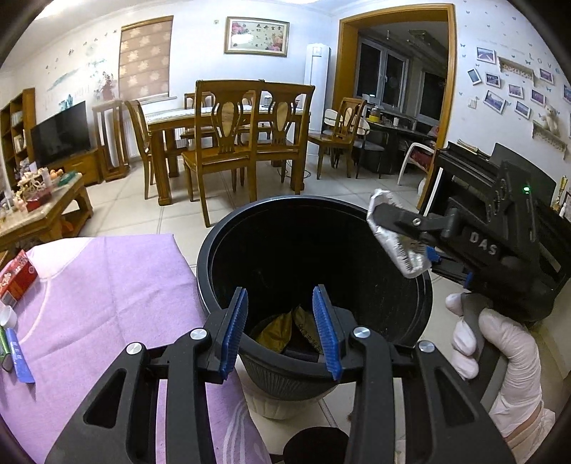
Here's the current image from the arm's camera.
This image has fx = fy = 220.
Q1. Out of the black trash bin seen at (228, 250) and the surface at (439, 92), which one is the farther away?
A1. the surface at (439, 92)

Q2. How far away does the purple-clothed table seen at (107, 286) sit from the point where this was shot?
A2. 18 centimeters

